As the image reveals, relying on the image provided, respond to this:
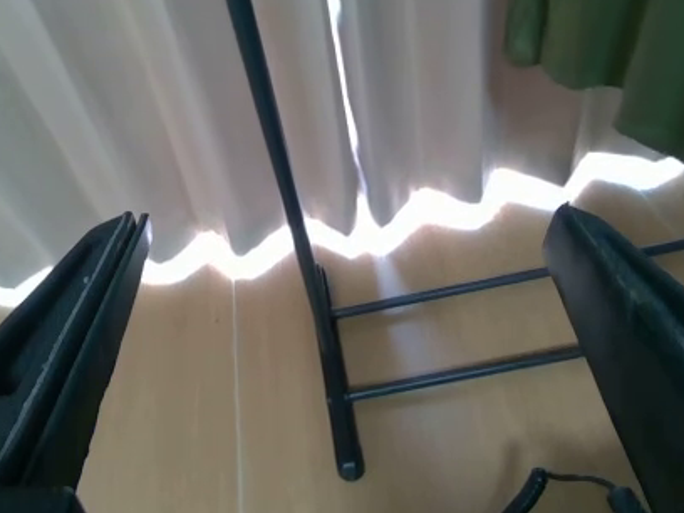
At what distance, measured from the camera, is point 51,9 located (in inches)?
23.76

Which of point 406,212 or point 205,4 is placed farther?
point 406,212

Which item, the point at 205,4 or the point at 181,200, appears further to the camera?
the point at 181,200

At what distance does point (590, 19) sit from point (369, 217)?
433 millimetres

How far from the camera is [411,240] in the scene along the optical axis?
37.32 inches

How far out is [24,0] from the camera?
23.28 inches

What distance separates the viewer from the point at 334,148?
794 mm

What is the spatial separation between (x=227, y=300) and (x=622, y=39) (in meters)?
0.670

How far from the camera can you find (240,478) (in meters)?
0.726

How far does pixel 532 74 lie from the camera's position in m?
0.790

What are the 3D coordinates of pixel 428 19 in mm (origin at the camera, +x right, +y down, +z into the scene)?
(111, -304, 694)

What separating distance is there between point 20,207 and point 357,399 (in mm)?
598

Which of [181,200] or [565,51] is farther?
[181,200]

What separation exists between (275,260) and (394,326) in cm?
24.2

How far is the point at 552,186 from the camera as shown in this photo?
0.972m

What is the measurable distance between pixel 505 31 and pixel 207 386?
0.654 m

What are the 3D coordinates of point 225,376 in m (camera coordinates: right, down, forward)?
(-0.179, 0.185, 0.826)

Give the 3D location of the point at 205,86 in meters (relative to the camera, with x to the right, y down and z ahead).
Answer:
(-0.178, -0.223, 0.694)

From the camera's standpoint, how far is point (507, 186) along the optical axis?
3.183 ft

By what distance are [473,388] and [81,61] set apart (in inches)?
26.92

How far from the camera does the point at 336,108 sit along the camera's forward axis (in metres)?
0.743
